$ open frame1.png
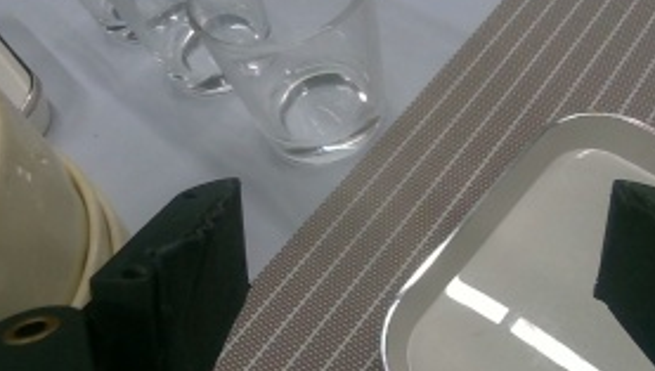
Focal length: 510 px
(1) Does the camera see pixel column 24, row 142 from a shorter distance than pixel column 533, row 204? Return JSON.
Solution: {"result": true}
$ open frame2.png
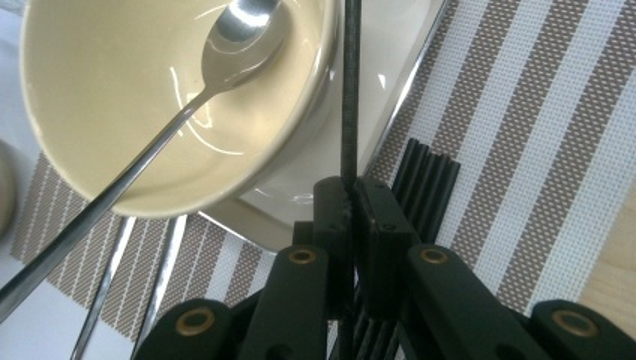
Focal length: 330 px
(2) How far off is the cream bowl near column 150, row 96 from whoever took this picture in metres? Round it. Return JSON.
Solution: {"result_m": 0.15}
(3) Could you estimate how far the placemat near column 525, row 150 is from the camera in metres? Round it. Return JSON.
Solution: {"result_m": 0.13}
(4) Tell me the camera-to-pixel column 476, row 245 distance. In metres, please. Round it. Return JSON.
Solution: {"result_m": 0.14}
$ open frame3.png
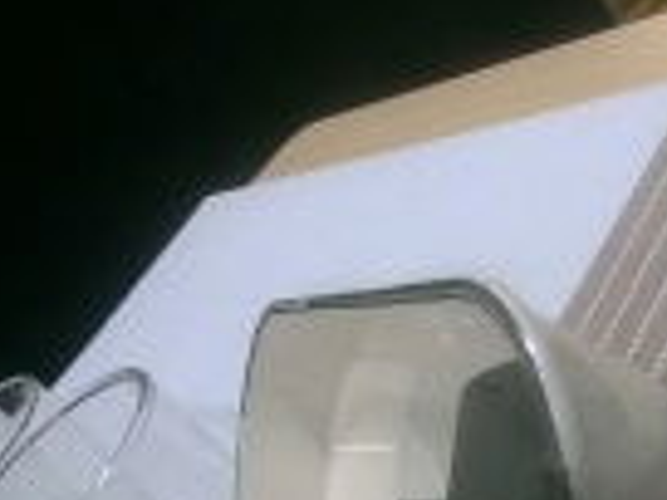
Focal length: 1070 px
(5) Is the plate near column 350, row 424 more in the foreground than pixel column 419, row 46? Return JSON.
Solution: {"result": true}
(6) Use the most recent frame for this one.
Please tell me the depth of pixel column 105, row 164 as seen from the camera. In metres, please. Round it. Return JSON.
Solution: {"result_m": 1.36}
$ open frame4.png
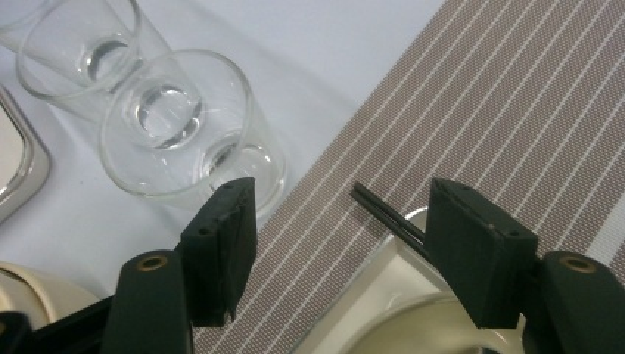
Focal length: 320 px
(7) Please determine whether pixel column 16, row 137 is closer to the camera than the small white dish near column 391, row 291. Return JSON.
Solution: {"result": false}
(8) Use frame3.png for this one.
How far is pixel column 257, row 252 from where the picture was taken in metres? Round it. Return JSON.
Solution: {"result_m": 0.57}
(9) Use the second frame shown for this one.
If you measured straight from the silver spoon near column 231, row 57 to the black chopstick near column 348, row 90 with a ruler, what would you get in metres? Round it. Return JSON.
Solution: {"result_m": 0.07}
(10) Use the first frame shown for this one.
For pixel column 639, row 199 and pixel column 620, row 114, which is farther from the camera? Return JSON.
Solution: {"result": "pixel column 620, row 114"}
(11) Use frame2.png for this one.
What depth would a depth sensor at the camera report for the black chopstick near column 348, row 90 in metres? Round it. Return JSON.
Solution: {"result_m": 0.10}
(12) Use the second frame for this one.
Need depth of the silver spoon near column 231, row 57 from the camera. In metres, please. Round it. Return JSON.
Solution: {"result_m": 0.14}
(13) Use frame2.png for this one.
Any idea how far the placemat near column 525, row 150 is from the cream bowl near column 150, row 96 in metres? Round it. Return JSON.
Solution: {"result_m": 0.17}
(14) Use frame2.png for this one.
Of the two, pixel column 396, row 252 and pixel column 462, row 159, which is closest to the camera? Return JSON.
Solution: {"result": "pixel column 396, row 252"}
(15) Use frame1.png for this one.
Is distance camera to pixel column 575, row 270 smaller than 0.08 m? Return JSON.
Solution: {"result": false}
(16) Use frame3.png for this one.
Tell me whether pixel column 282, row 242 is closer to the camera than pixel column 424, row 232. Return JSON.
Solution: {"result": false}
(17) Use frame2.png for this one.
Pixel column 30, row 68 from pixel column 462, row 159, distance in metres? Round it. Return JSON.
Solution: {"result_m": 0.17}
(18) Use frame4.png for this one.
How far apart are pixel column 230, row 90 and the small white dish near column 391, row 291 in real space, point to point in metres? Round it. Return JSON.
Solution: {"result_m": 0.18}
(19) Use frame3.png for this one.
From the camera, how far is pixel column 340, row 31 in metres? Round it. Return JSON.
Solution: {"result_m": 1.47}
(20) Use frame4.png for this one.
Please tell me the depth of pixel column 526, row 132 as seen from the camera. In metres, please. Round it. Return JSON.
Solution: {"result_m": 0.19}
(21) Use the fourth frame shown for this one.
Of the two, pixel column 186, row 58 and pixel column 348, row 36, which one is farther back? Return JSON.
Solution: {"result": "pixel column 348, row 36"}
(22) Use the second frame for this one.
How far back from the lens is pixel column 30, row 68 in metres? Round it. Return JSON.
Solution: {"result_m": 0.12}
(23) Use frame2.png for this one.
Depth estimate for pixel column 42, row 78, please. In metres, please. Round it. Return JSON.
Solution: {"result_m": 0.12}
